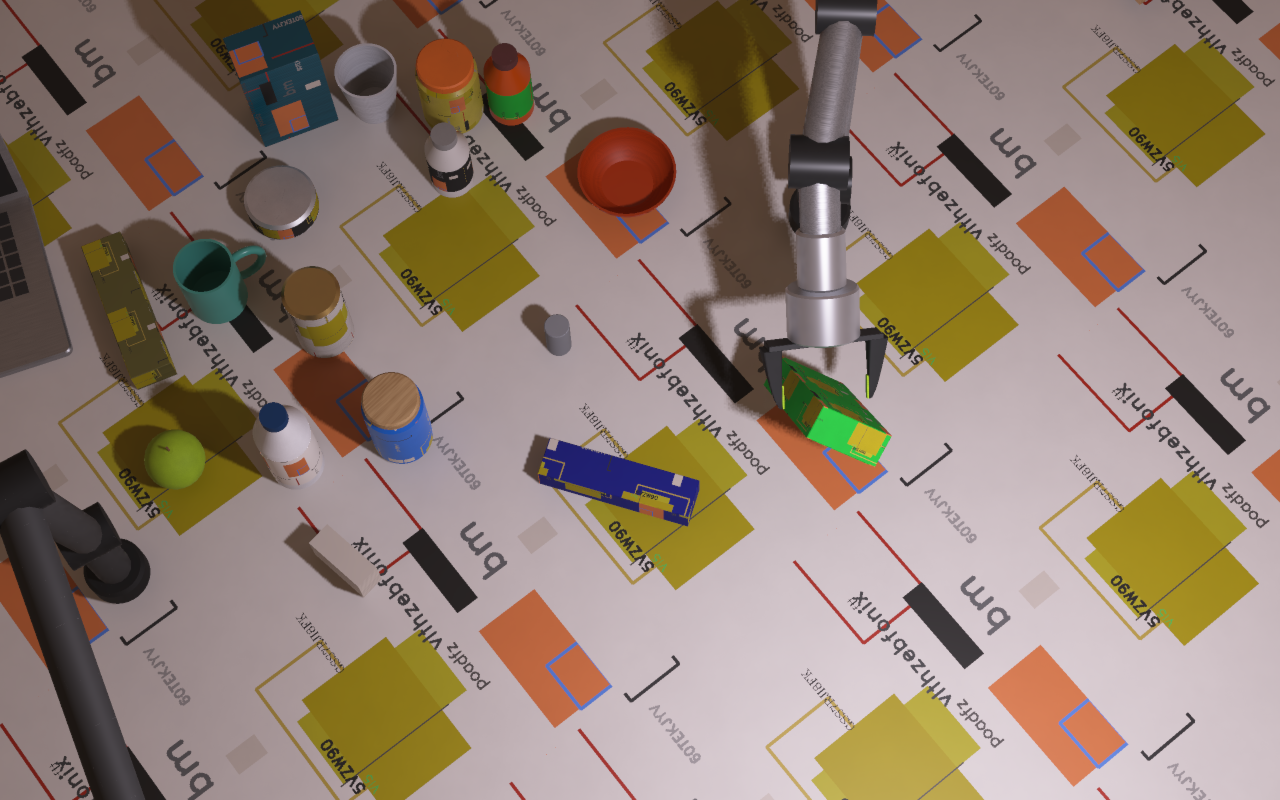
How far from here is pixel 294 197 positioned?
2487 mm

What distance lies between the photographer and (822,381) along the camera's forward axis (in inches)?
89.42

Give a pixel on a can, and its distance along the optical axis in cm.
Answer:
(281, 202), 248.5 cm

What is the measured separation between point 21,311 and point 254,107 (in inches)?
14.26

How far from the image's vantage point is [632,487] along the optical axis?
235.4 cm

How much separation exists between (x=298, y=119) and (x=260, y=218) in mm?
135

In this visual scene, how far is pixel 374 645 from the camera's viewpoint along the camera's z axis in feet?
7.655

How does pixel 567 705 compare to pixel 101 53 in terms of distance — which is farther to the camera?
pixel 101 53

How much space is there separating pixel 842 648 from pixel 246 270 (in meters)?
0.817

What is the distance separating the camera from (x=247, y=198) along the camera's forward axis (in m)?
2.487

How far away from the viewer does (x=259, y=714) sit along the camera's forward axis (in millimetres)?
2308

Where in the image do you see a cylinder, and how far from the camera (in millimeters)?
(557, 335), 2397 millimeters

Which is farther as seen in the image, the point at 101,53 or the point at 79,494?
the point at 101,53

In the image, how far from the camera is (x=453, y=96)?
96.87 inches

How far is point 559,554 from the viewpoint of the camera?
236.7cm

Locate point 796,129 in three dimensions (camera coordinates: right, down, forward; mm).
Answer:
(189, -327, 2550)

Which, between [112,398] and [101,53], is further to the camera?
[101,53]

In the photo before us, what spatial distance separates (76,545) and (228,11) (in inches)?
31.63

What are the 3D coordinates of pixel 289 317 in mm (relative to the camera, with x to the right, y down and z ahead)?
(-393, -93, 2367)
